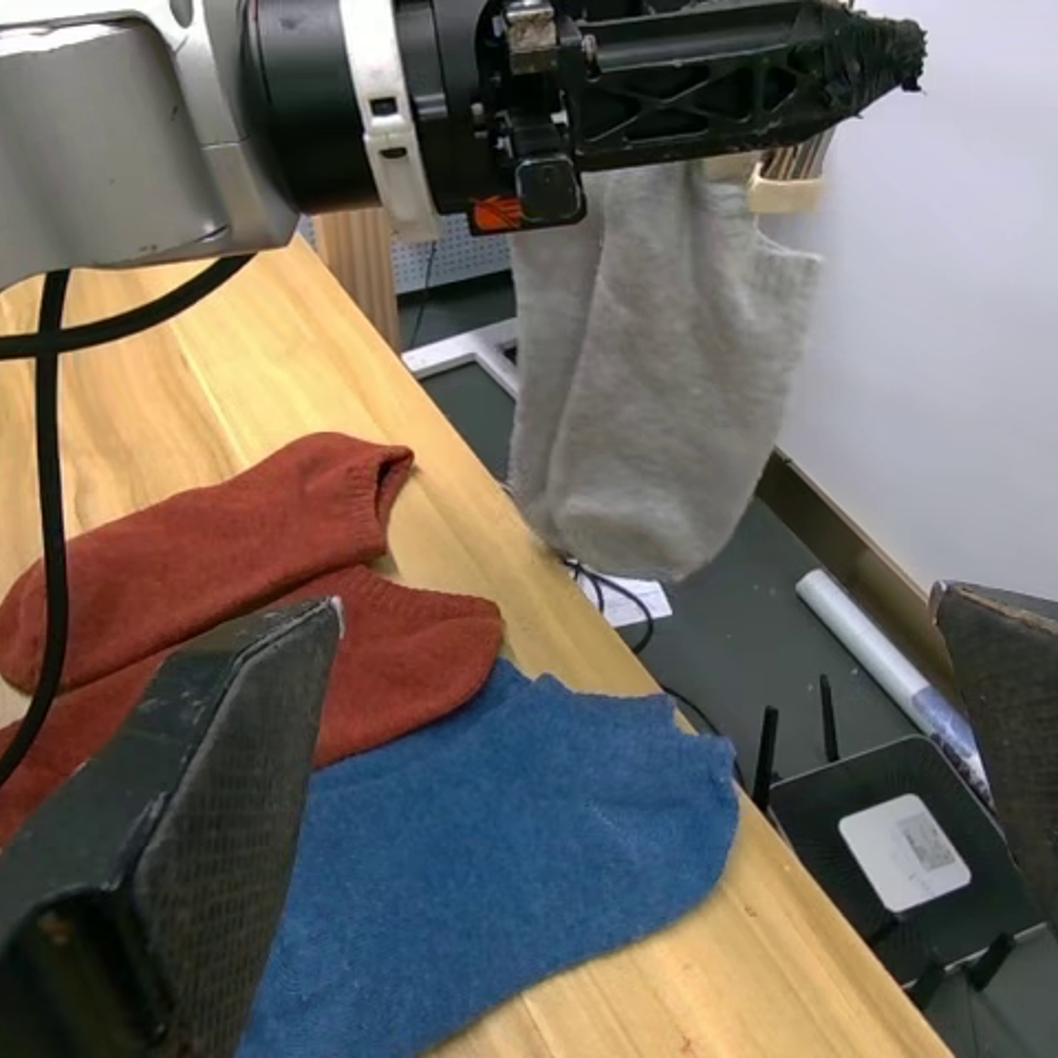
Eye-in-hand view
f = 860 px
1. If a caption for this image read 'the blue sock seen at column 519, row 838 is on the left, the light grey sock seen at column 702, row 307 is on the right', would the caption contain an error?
no
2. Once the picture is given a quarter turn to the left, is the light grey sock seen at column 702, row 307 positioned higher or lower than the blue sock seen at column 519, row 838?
higher
